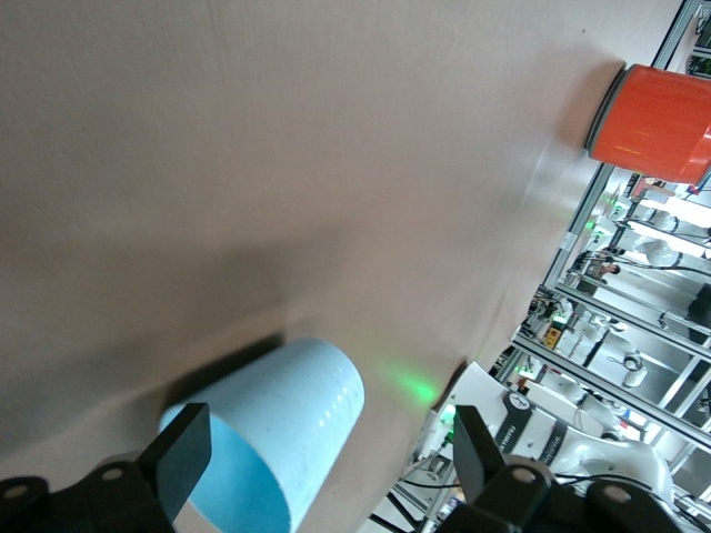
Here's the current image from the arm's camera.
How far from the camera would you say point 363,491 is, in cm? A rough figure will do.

roughly 63 cm

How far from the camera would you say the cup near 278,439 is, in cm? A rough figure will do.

roughly 17 cm

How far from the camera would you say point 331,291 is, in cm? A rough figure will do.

roughly 27 cm

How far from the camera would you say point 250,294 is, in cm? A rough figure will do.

roughly 21 cm

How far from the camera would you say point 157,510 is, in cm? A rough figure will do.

roughly 9 cm

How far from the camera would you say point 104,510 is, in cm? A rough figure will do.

roughly 9 cm

